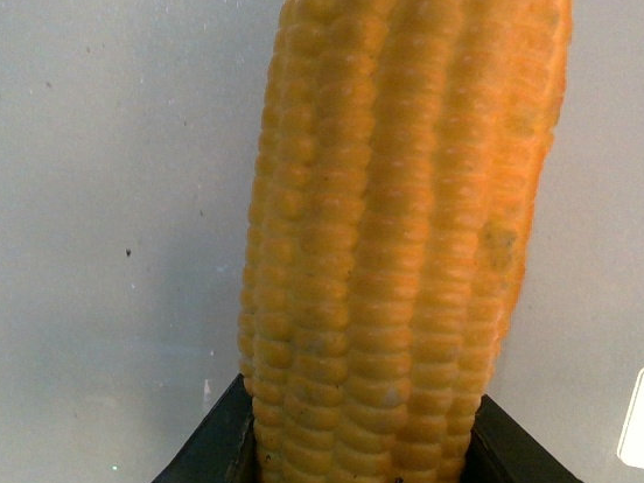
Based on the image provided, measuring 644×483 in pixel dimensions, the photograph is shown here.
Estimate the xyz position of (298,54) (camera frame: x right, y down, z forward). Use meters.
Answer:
(-0.003, -0.025, 0.064)

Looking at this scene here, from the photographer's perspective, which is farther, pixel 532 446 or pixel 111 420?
pixel 111 420

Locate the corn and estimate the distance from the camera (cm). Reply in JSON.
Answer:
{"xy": [404, 245], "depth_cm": 6.1}

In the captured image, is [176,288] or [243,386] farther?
[176,288]

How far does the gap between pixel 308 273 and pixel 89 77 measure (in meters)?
0.085

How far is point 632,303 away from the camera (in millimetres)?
116

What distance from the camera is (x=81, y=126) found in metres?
0.112

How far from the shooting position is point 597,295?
0.116m

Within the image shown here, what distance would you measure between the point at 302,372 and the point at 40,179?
0.088 meters

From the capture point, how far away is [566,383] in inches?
4.57

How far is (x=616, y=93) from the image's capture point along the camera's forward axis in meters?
0.114

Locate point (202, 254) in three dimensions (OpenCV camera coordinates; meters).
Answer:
(-0.030, 0.003, 0.115)

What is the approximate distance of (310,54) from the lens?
0.063 m

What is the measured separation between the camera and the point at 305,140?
2.50 inches

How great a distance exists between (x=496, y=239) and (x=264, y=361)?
0.037m

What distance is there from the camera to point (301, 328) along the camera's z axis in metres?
0.064

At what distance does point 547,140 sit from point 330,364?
4.4cm
